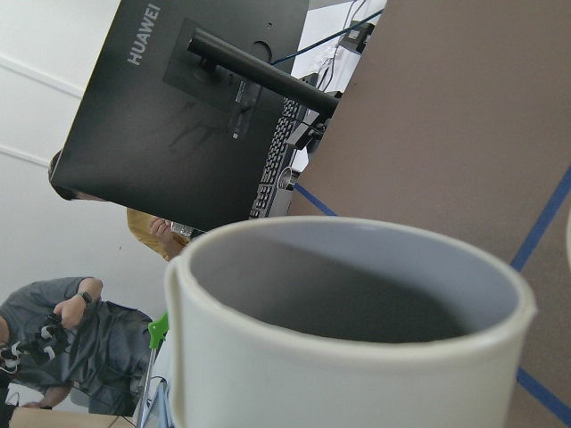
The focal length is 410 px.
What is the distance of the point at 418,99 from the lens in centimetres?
44.5

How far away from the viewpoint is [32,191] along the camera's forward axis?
2247 millimetres

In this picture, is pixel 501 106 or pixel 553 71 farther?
pixel 501 106

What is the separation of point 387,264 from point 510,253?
207 millimetres

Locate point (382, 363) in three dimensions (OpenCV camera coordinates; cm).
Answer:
(2.0, 3.1, 8.6)

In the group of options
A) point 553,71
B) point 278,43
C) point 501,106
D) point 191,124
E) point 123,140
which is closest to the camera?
point 553,71

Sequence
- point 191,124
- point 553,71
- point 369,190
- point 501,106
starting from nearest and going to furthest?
point 553,71 → point 501,106 → point 369,190 → point 191,124

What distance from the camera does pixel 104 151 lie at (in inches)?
25.48

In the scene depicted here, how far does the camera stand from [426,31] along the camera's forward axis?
45.7cm

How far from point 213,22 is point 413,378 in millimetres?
740

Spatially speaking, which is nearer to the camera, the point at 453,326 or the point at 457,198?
the point at 453,326

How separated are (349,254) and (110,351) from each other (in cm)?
189.4

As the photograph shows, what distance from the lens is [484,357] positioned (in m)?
0.098

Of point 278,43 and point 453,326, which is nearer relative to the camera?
point 453,326

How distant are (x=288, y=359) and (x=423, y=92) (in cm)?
41.6

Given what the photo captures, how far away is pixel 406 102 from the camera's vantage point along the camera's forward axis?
0.464 m

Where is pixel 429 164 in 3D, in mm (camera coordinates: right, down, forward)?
(143, -48, 411)

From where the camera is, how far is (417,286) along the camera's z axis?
0.158 m

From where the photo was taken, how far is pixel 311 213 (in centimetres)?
60.9

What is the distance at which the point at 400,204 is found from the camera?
0.439m

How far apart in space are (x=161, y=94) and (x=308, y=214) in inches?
12.48

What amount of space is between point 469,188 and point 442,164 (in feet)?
0.146

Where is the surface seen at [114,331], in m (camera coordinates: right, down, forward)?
(-0.757, 0.523, 1.816)
